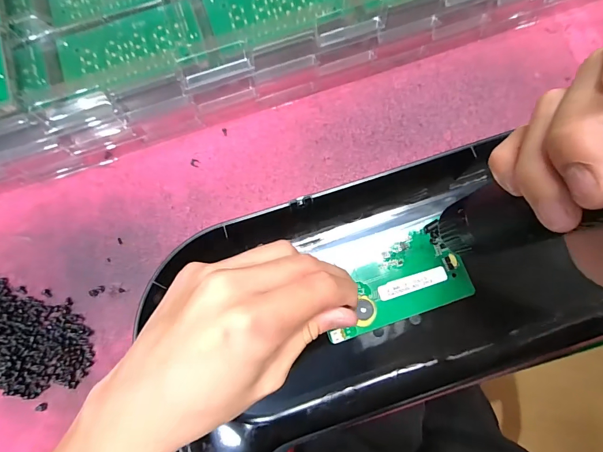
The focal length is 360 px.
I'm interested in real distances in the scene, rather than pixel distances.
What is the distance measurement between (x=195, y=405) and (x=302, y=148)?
200 mm

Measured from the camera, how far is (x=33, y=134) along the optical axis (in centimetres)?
26.6

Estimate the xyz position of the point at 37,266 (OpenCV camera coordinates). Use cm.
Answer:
(-20.0, 3.1, 27.3)

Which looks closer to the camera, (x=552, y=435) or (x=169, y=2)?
(x=169, y=2)

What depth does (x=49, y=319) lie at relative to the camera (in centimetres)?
26.0

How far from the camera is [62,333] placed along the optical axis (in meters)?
0.256

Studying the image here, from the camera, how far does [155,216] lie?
0.280 meters

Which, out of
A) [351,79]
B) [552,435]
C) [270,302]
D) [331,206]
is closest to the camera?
[270,302]

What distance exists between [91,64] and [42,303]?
0.594 ft

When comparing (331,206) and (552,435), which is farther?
(552,435)

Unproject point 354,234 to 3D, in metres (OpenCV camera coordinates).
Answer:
(0.040, 0.006, 0.266)

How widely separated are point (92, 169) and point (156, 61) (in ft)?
0.332

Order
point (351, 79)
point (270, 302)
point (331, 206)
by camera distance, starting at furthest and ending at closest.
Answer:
point (351, 79), point (331, 206), point (270, 302)

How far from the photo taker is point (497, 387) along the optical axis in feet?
1.990

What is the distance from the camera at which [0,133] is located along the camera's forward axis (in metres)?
0.254

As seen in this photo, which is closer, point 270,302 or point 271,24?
point 270,302

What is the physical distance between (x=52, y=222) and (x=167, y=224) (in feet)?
0.298

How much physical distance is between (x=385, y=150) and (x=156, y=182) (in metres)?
0.184

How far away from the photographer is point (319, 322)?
18.7 centimetres

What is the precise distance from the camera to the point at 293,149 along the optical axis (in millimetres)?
290

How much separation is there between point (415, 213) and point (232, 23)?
20.2 centimetres

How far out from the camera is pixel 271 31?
10.82 inches

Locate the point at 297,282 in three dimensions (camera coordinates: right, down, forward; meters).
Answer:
(-0.002, 0.027, 0.169)
